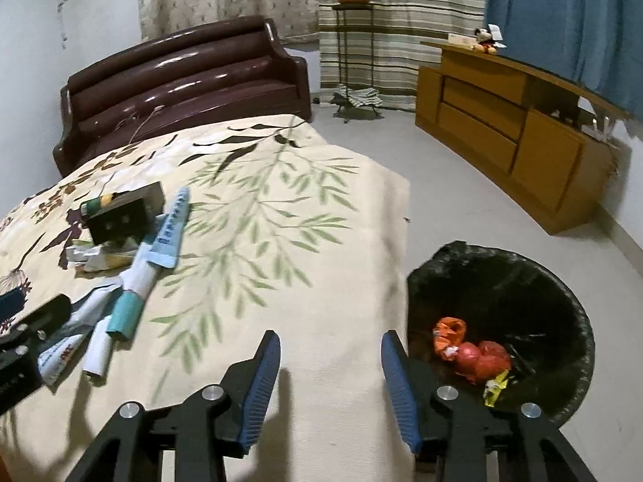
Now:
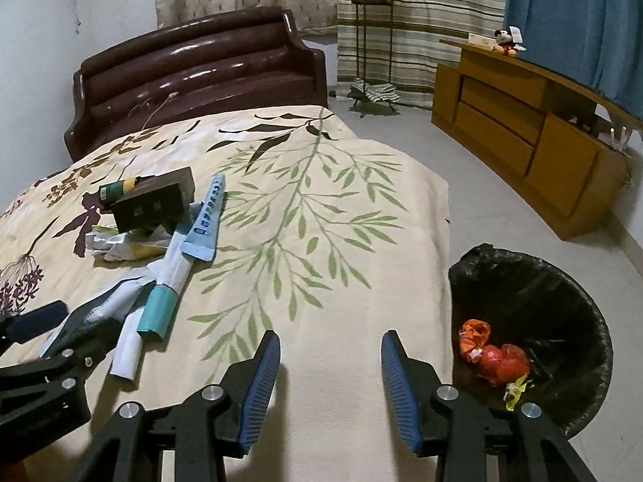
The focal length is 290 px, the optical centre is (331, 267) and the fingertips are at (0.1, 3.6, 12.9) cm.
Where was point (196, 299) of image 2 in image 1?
[158, 302]
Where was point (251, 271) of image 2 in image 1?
[207, 276]
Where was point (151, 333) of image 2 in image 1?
[118, 333]
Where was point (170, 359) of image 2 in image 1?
[134, 356]
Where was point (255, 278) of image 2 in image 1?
[209, 281]
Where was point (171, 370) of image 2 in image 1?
[135, 365]
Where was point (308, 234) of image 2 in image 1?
[260, 239]
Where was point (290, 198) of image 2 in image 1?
[247, 206]
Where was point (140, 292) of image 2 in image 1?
[109, 298]
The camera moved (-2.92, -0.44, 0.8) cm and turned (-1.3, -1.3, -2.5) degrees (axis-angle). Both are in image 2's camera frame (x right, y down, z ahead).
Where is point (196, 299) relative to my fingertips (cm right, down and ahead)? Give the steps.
Same point in image 1: (158, 302)
Lens distortion: too large to triangulate
Depth ≈ 16.0 cm
Right of the camera ≈ -8.2 cm
Down from the camera ≈ 1.9 cm
From the fingertips = (right, down, depth) - fingertips = (-8.2, 1.9, 16.0) - (0.1, 3.6, 12.9) = (-8.3, -1.7, 3.1) cm
Between the fingers? no
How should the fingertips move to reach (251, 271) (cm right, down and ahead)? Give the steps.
Same point in image 1: (207, 276)
Lens distortion: too large to triangulate
Depth ≈ 17.1 cm
Right of the camera = (x - centre x) * depth / focal length = (251 - 331) * 17.1 / 290 = -4.7 cm
Down from the camera = (y - centre y) * depth / focal length = (271 - 267) * 17.1 / 290 = 0.2 cm
From the fingertips = (right, down, depth) - fingertips = (-4.7, 0.2, 17.1) - (0.1, 3.6, 12.9) = (-4.8, -3.4, 4.2) cm
Between the fingers? no
